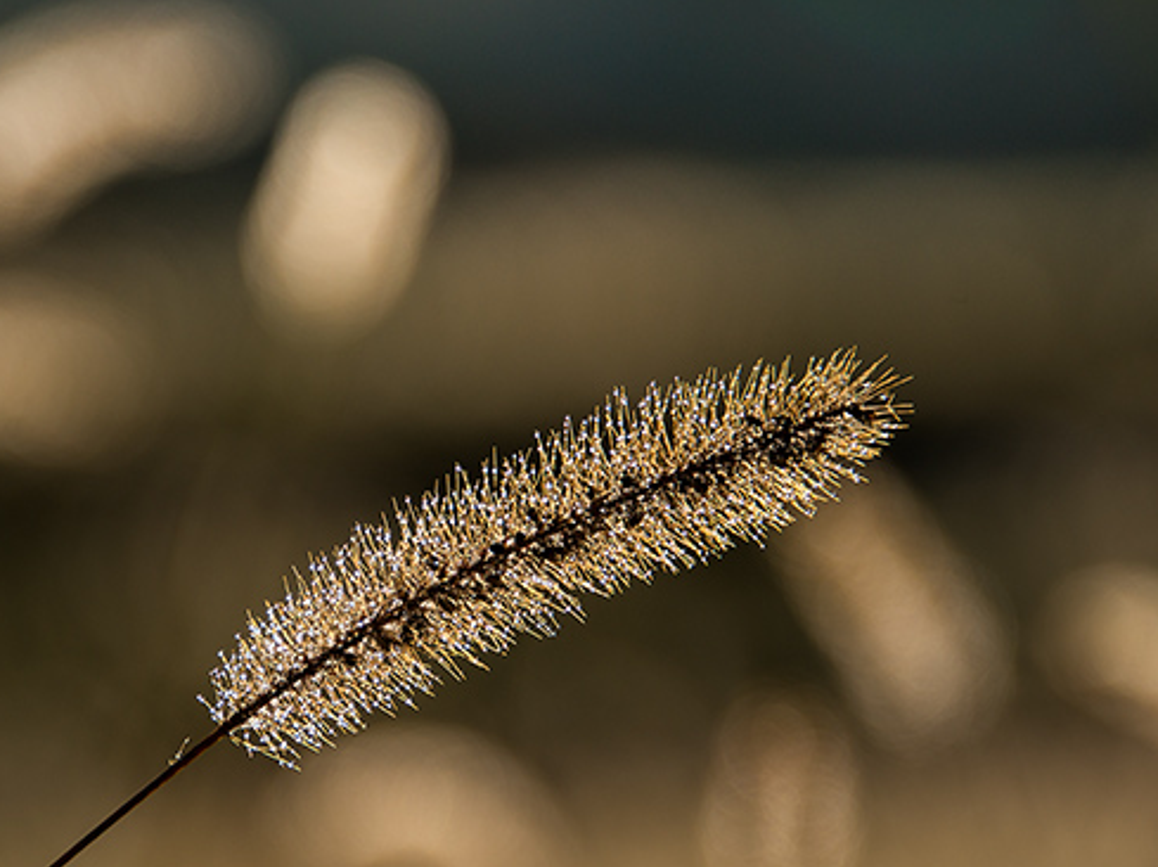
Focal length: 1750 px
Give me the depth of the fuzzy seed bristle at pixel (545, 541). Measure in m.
Roughly 0.143 m.
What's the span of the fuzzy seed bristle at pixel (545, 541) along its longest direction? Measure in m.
I'd guess 0.062 m.
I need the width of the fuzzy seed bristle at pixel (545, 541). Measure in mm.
Best guess: 14 mm.
